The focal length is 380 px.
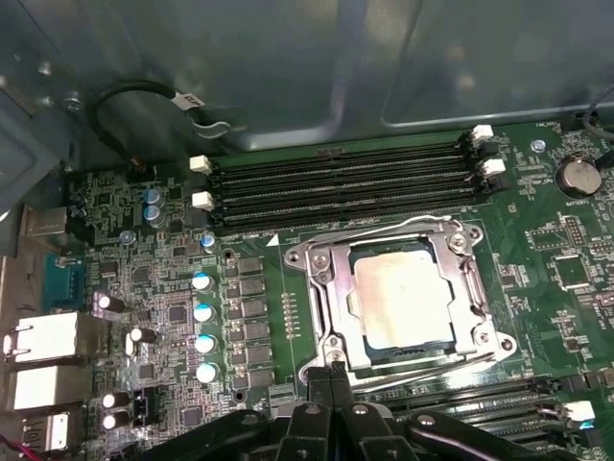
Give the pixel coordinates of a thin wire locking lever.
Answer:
(384,228)

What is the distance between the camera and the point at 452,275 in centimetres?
18.2

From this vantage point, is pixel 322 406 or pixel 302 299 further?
pixel 302 299

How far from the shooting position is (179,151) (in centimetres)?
20.2

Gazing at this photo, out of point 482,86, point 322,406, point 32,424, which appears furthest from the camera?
point 482,86

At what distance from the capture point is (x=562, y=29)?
158 mm

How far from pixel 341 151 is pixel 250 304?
0.096m

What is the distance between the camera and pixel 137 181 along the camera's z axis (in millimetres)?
201

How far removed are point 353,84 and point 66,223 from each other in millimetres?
143

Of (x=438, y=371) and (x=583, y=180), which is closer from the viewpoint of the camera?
(x=438, y=371)

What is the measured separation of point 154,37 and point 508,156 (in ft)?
0.615

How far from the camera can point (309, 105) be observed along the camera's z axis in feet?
0.610

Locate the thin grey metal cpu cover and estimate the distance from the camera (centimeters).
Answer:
[451, 252], 18.7 centimeters

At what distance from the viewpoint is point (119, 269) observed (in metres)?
0.186

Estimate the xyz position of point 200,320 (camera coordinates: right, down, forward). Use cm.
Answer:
(-4.7, 3.9, 17.1)

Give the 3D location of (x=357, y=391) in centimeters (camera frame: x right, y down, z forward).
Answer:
(2.3, 7.0, 16.9)

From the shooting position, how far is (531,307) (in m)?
0.185

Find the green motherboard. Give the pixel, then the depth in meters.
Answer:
(536, 240), 0.196 meters

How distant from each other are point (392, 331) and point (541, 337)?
0.243 ft

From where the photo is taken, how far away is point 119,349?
0.174 metres
